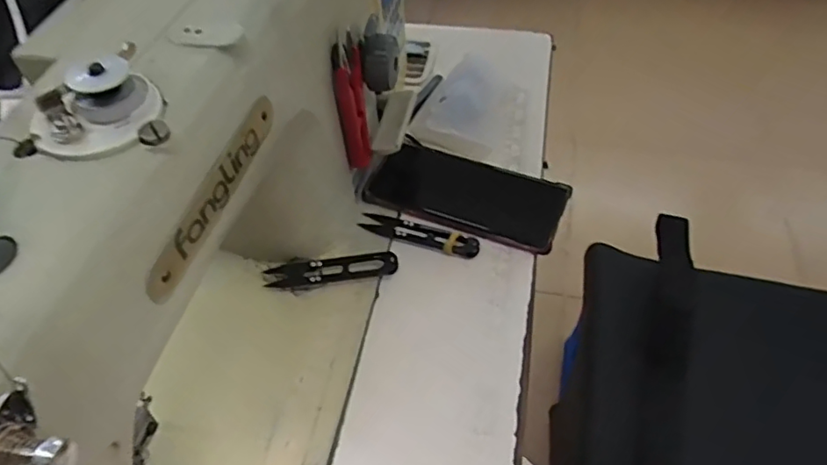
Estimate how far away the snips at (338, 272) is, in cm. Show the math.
Endpoints: (265, 275), (398, 260)
Real span ≈ 10.3 cm
Span in the image = √((398 − 265)² + (275 − 260)²) = 134 px
Focal length ≈ 600 px
Depth = focal length × real span / span in the image = 600 × 10.3 / 134 = 46.1 cm
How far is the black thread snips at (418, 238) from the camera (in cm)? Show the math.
Endpoints: (359, 223), (478, 253)
Real span ≈ 10.1 cm
Span in the image = √((478 − 359)² + (253 − 223)²) = 123 px
Depth = focal length × real span / span in the image = 600 × 10.1 / 123 = 49.3 cm
